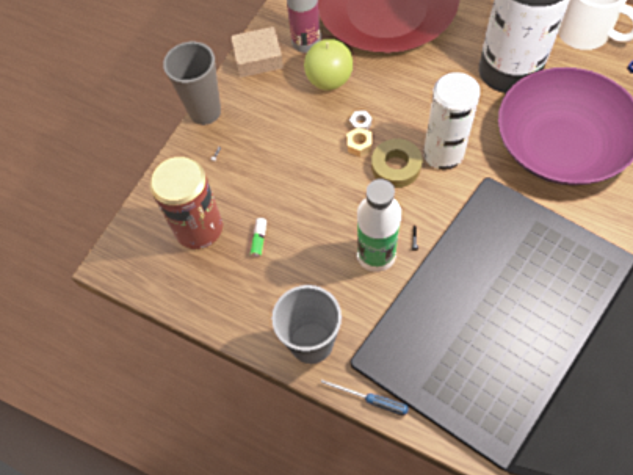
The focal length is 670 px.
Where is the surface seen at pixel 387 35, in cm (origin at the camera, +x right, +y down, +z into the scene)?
(10.4, -29.7, 101.5)

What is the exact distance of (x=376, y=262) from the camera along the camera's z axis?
32.18 inches

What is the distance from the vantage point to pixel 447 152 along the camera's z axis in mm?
866

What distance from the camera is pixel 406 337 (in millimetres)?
786

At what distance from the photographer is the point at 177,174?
77.9 cm

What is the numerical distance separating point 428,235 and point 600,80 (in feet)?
1.024

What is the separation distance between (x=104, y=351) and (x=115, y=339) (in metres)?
0.037

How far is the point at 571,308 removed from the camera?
0.792 m

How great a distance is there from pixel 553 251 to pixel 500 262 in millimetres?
67

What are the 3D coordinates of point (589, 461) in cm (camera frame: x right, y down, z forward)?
(26.0, 21.3, 62.5)

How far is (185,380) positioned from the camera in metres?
1.444

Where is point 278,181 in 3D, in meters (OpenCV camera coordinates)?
(-0.053, -0.076, 0.913)

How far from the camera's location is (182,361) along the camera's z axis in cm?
146.5

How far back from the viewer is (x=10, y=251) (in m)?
1.621

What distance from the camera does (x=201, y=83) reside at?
2.888 ft
